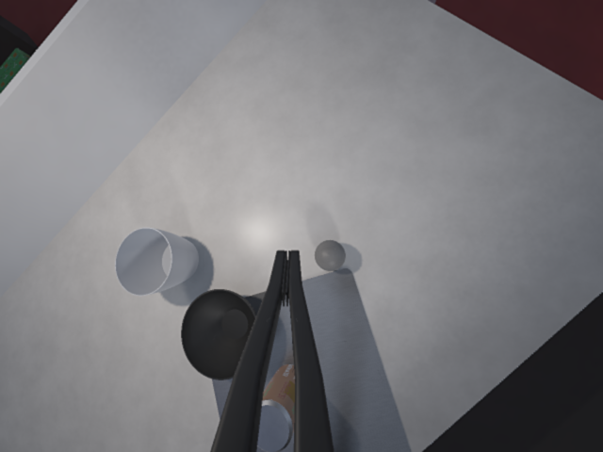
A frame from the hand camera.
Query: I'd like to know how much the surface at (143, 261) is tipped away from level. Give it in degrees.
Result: 79
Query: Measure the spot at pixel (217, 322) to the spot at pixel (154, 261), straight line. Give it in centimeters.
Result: 19.7
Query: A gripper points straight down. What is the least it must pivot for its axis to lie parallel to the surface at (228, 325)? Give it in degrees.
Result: 90
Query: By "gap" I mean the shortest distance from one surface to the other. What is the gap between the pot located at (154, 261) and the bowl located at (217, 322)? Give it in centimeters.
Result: 5.2
